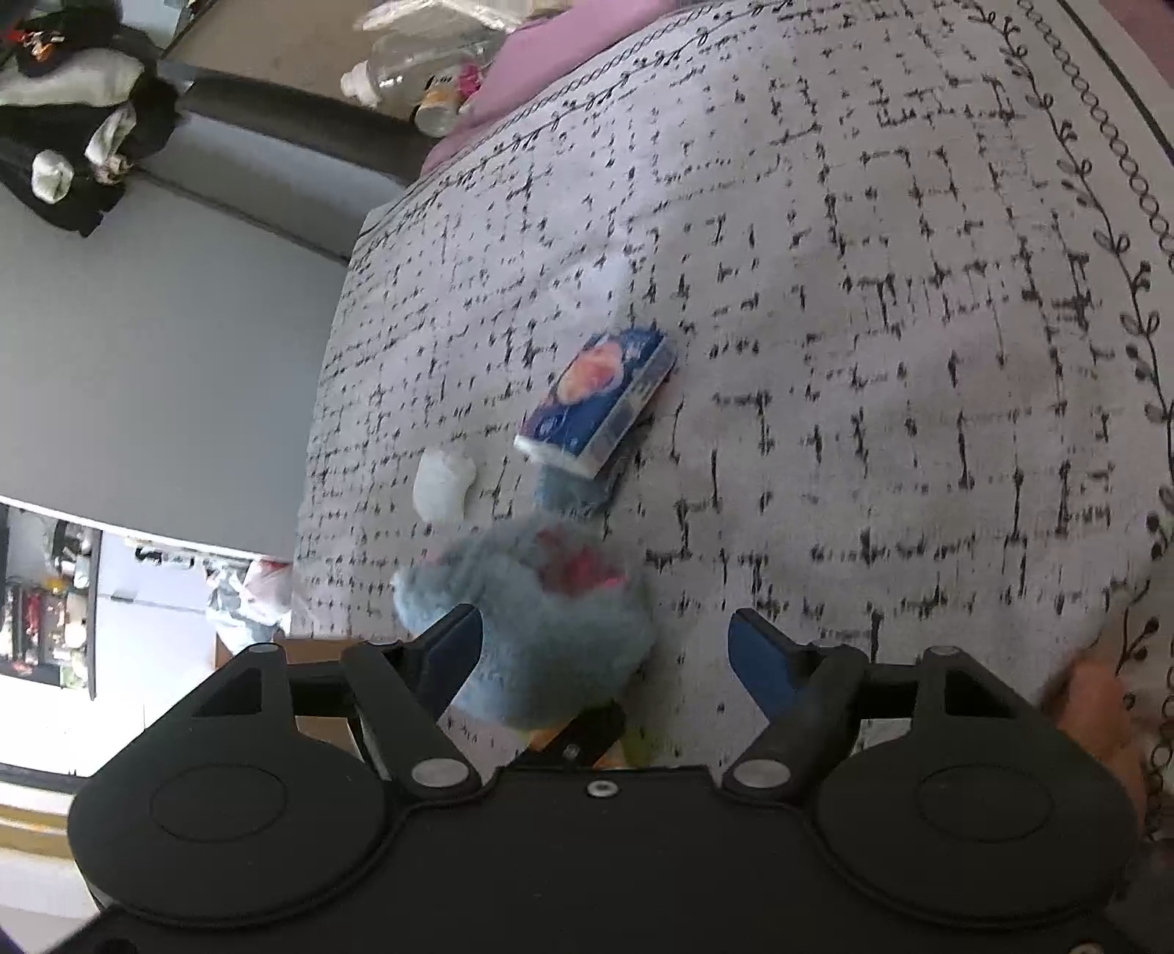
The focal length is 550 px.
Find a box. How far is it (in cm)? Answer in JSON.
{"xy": [572, 432], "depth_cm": 22.8}
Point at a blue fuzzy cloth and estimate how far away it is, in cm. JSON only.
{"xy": [560, 650], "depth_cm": 18.4}
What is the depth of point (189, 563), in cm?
131.0
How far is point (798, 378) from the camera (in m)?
0.206
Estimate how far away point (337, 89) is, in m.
0.515
